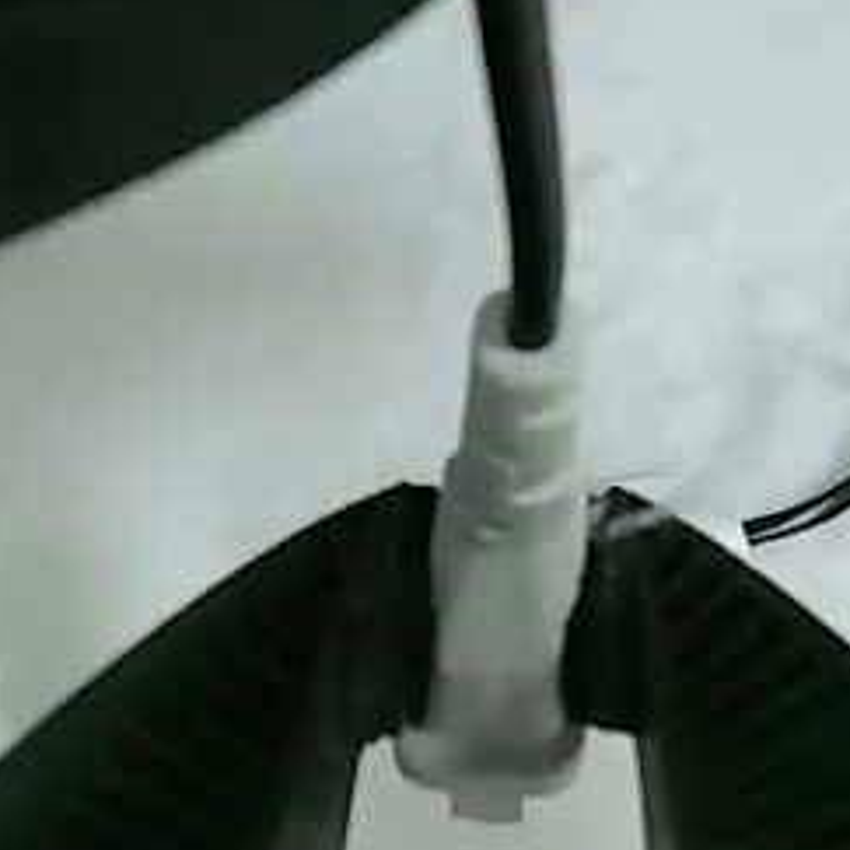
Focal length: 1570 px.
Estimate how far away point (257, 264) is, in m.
0.388
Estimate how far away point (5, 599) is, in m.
0.328
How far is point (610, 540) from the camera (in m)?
0.126
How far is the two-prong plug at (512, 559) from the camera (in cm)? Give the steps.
Actual span ≈ 1.1 cm
Edges: (432, 546), (581, 571)
Span in the image = √((581 - 432)² + (571 - 546)²) = 151 px
Distance = focal length × actual span / span in the image = 1570 × 1.1 / 151 = 11.4 cm
